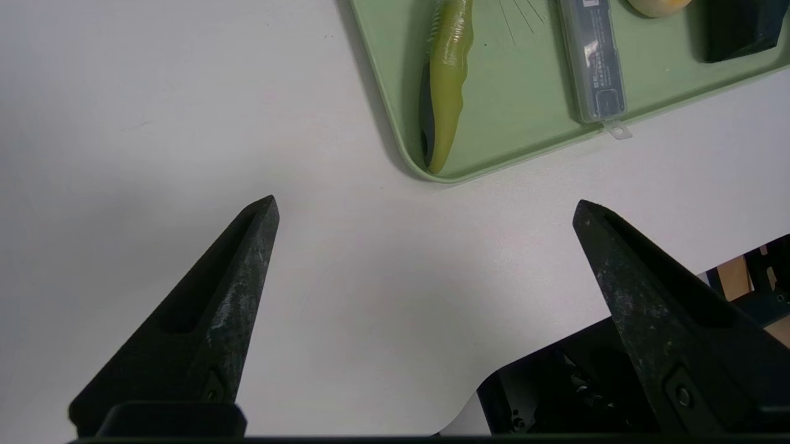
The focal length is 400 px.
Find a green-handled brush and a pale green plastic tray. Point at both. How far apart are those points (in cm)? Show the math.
Green-handled brush: pixel (442, 71), depth: about 25.0 cm
Pale green plastic tray: pixel (516, 124), depth: about 29.1 cm
Offset in the image plane: about 6.4 cm
Depth offset = 29.1 - 25.0 = 4.1 cm
Distance = sqrt(offset in the image plane^2 + depth offset^2) = sqrt(6.4^2 + 4.1^2) = 7.6 cm
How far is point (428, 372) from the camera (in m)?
0.284
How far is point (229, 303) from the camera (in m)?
0.087
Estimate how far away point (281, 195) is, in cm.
25.9
